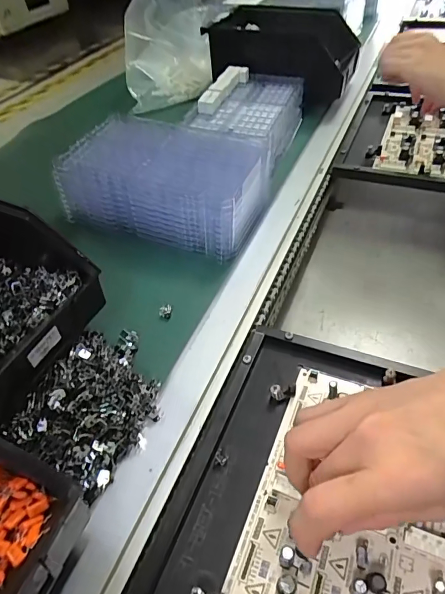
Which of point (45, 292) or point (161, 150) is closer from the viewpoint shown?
point (45, 292)

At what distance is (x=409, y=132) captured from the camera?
586 mm

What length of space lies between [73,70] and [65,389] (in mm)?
2407

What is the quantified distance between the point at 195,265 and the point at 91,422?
19.7 centimetres

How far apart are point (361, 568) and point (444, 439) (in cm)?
10.9

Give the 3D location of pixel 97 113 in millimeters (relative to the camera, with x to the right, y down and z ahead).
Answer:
(-212, -309, 703)

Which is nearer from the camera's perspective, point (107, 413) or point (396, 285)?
point (107, 413)

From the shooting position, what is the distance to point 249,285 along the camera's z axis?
1.367 feet

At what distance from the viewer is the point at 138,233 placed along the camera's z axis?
18.02 inches

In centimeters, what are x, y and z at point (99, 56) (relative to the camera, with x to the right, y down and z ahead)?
(-66.6, -130.6, 226.4)

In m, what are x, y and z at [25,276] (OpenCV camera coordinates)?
(-0.171, -0.018, 0.362)

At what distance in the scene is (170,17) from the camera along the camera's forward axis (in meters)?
0.65

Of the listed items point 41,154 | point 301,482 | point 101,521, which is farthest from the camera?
point 41,154

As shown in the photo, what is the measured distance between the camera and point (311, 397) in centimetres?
32.9

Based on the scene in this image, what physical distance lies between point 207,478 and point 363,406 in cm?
12.7

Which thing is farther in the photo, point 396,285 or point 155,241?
point 396,285

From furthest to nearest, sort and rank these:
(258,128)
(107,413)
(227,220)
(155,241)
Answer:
(258,128), (155,241), (227,220), (107,413)

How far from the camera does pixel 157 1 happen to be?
63.4cm

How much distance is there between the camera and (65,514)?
0.22 meters

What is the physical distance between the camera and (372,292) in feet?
1.80

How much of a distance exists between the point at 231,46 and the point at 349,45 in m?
0.19

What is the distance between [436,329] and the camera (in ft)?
1.61

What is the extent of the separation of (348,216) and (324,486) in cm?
52.0
